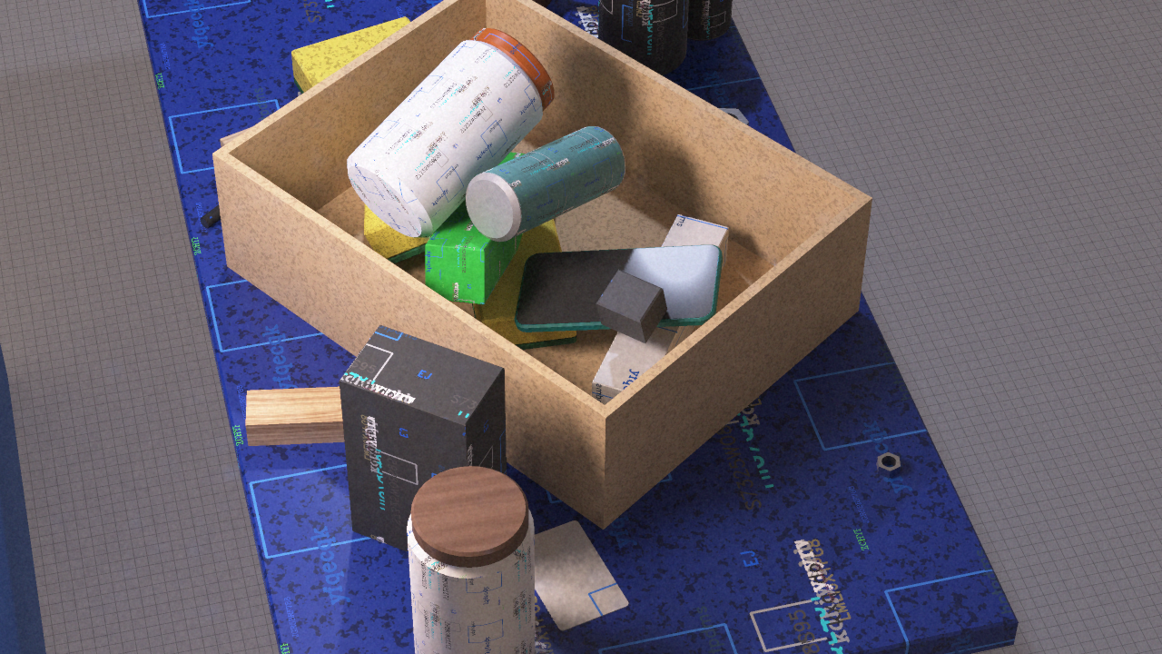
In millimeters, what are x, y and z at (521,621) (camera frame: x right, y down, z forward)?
(-40, 196, 1682)

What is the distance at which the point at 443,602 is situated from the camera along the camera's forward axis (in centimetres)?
164.6

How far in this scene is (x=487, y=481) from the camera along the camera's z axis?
1653 mm

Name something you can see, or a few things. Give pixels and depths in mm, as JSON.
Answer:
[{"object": "nut", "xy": [890, 460], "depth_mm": 1865}]

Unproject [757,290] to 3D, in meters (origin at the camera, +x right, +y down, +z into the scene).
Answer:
(0.127, -0.026, 1.823)

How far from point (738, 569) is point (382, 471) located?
0.26 metres

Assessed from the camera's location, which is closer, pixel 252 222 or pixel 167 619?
pixel 252 222

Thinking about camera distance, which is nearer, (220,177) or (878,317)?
(220,177)

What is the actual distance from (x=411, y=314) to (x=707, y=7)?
484 millimetres

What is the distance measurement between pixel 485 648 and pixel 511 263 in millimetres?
381

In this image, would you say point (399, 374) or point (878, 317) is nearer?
point (399, 374)

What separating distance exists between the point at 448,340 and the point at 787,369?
274mm

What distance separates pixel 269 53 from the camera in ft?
7.18

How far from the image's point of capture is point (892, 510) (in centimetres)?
183.7

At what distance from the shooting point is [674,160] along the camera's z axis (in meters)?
2.02

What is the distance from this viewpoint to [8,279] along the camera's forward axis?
3.23 meters

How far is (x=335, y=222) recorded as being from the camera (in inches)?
80.27

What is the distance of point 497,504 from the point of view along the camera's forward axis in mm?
1639
